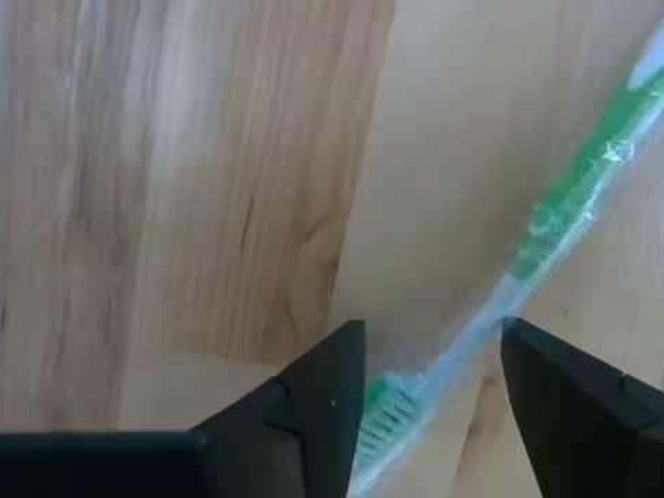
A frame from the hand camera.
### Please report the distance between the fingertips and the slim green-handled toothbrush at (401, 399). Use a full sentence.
The distance from the fingertips to the slim green-handled toothbrush at (401, 399) is 0.021 metres.

